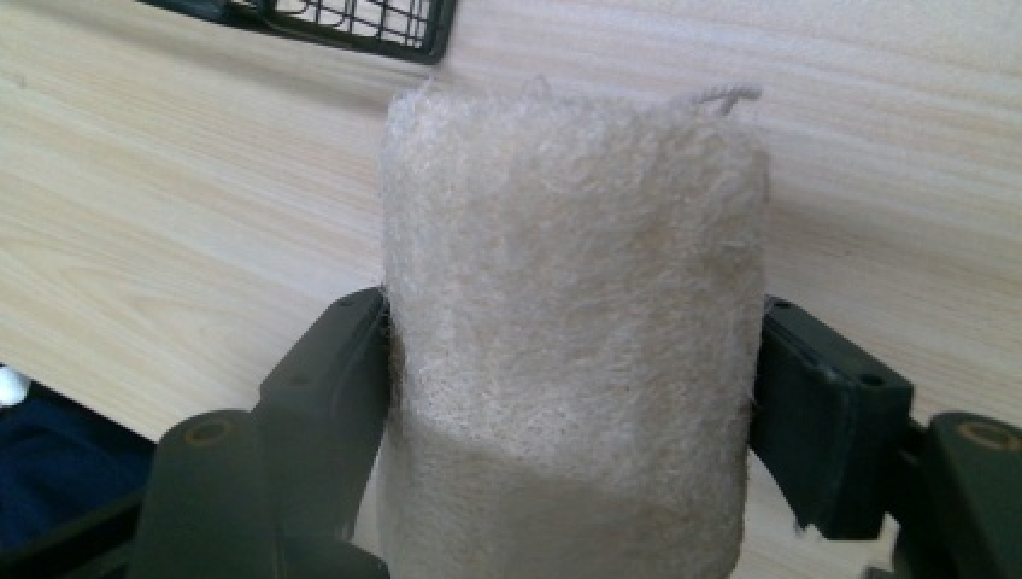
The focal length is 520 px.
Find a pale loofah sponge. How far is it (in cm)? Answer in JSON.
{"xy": [572, 206], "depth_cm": 6.7}
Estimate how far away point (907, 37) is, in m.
0.12
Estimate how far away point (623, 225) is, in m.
0.07
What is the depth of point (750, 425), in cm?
8.7
